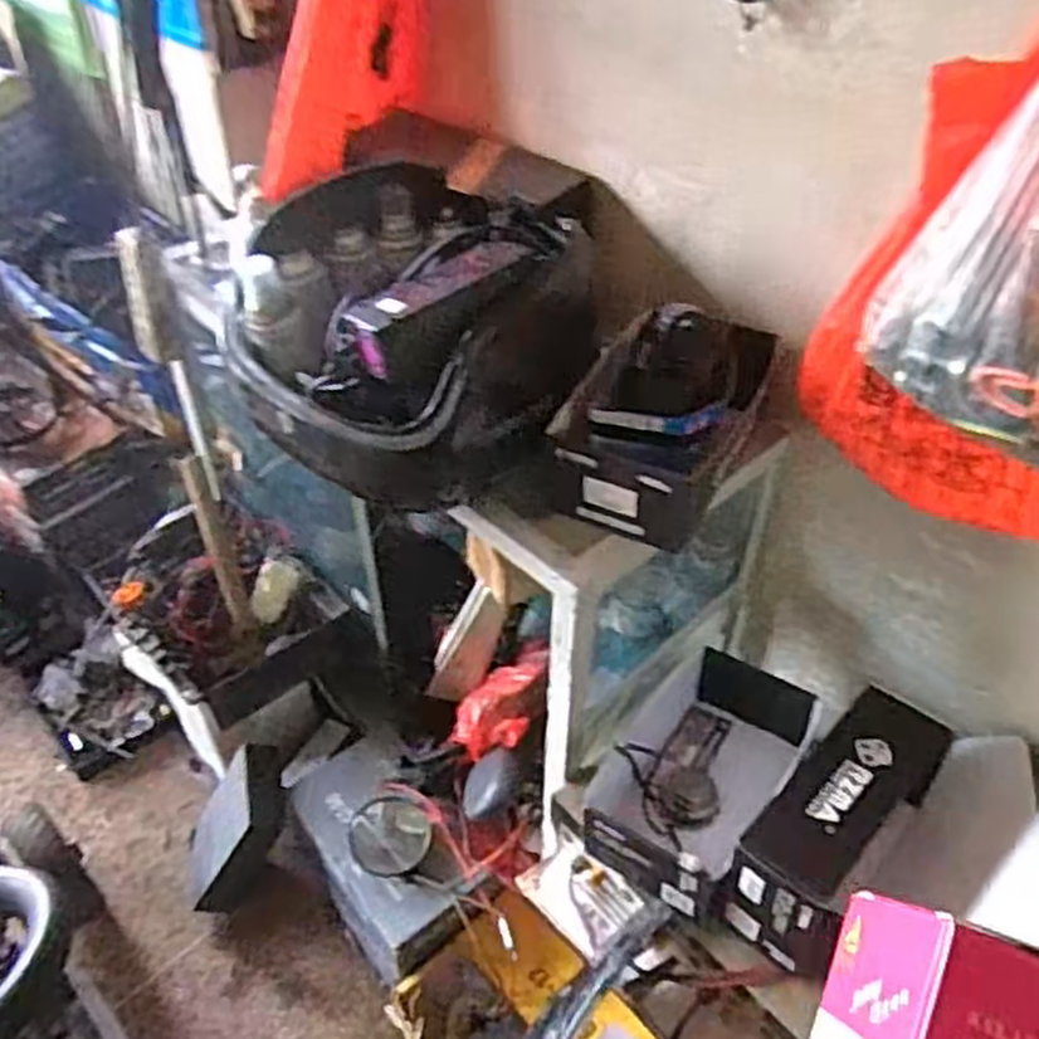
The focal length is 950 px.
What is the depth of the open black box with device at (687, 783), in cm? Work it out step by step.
Edges: (758, 669), (629, 883)
True span ~ 27.6 cm
Span in pixels = sqrt((758 - 629)**2 + (883 - 669)**2) = 250 px
Depth = focal length * true span / span in pixels = 950 * 27.6 / 250 = 104.9 cm
